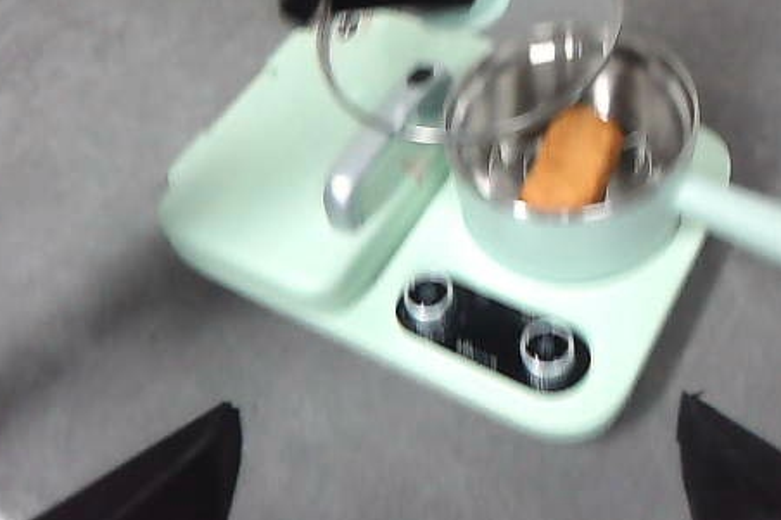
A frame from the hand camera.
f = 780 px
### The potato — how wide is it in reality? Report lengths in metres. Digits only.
0.046

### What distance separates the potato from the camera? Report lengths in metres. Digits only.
0.464

